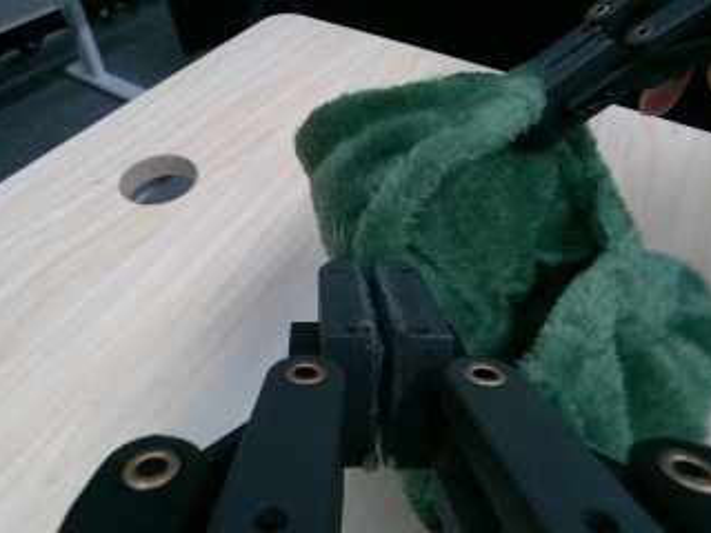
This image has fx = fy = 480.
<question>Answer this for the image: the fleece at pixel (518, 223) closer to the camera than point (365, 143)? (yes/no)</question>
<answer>no</answer>
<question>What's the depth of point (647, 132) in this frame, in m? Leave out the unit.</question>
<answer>0.359</answer>
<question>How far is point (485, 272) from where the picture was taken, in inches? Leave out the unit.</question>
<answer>6.6</answer>
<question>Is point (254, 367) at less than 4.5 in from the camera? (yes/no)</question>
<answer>no</answer>
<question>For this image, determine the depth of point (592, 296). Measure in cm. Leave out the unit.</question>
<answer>14.5</answer>
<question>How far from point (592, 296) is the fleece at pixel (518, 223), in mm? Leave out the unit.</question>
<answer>36</answer>
